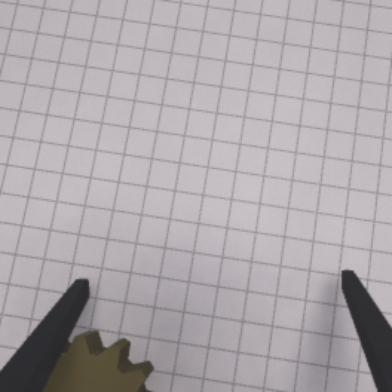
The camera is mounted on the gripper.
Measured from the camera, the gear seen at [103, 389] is 15.7 centimetres away.
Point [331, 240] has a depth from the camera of 17.5 centimetres.
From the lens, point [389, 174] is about 17.7 centimetres away.
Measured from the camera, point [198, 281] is 17.6 centimetres away.
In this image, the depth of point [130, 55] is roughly 18.7 centimetres.
